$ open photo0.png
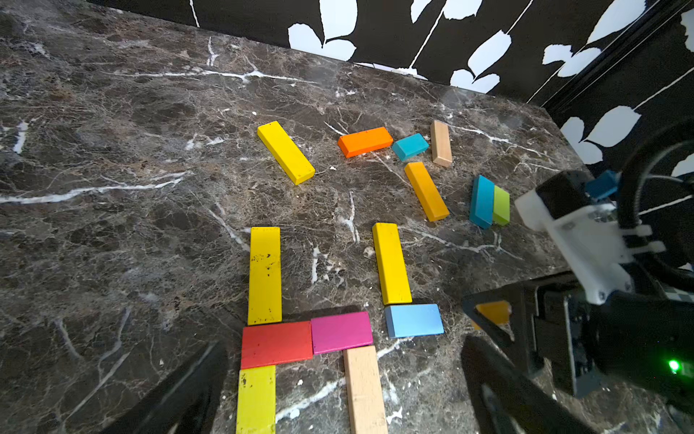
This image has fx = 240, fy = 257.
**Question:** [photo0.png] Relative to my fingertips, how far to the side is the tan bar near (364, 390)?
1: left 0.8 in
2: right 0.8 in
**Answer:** 2

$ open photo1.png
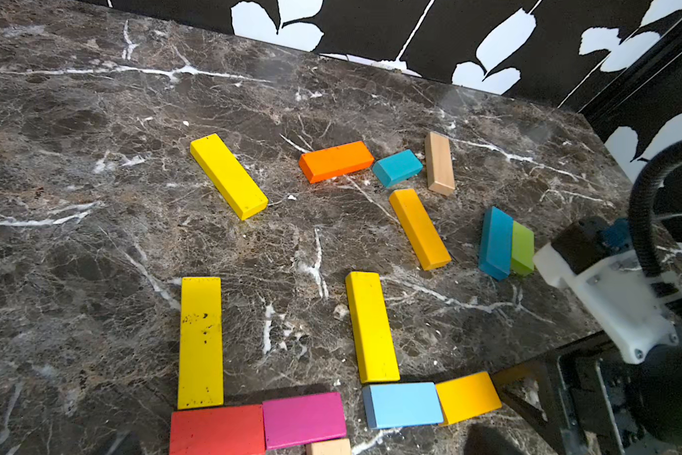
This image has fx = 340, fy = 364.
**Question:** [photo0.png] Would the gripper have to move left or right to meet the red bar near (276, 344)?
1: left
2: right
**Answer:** 1

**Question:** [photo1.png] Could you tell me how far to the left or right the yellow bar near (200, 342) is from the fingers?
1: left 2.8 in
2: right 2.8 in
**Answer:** 1

